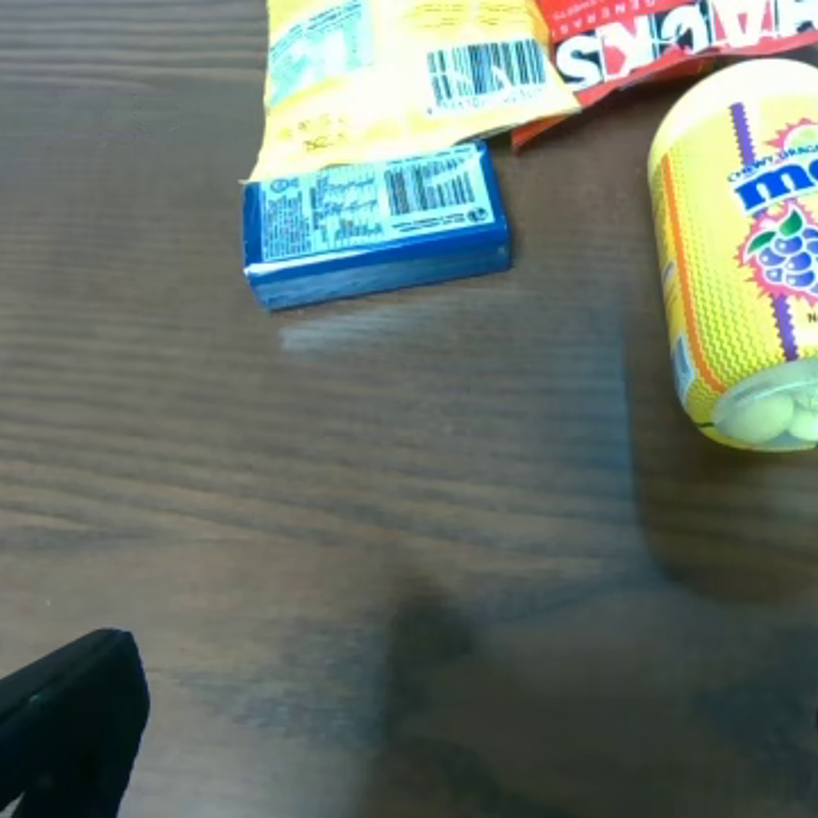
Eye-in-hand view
[request] Looking across the image horizontally, which side of the yellow packet are the gripper fingers on?
[reply] right
[request] Is the blue Oreo pack to the right or left of the gripper in the image?
[reply] left
[request] The blue Oreo pack doesn't move. Which direction in the frame, up or down, does the yellow packet have to travel to reach it?
[reply] down
[request] gripper goes 3.7 in forward, fingertips past the blue Oreo pack?
[reply] no
